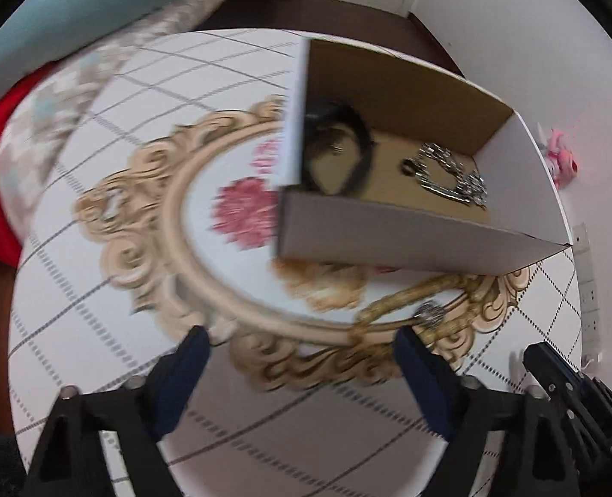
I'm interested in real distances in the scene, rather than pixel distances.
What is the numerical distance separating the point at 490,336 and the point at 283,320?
14.9 centimetres

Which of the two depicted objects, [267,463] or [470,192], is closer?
[267,463]

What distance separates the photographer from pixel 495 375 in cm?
13.8

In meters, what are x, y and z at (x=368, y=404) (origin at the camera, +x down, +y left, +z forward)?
(0.086, -0.035, 0.125)

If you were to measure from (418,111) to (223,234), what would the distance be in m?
0.16

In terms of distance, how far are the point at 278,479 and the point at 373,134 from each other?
0.792 feet

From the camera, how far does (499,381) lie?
0.14 metres

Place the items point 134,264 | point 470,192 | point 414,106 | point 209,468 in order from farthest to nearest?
point 470,192
point 414,106
point 134,264
point 209,468

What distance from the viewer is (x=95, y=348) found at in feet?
0.36

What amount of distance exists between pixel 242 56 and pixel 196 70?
51mm

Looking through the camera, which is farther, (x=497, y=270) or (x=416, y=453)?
(x=497, y=270)

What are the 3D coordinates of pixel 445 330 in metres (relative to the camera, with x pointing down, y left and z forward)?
(0.050, -0.087, 0.141)

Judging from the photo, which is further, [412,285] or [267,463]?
[412,285]

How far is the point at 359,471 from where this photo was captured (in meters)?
0.11

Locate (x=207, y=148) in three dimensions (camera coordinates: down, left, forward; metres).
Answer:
(-0.070, 0.069, 0.166)

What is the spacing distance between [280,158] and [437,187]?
5.73 inches

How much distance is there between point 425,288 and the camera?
14.6 centimetres

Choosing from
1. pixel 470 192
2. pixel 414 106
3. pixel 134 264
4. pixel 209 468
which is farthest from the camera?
pixel 470 192

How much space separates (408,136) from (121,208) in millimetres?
222

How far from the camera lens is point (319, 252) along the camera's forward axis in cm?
13.4

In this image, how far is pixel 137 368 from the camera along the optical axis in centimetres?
11.3

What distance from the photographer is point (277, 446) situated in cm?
11.1

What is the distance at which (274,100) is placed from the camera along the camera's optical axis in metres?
0.19
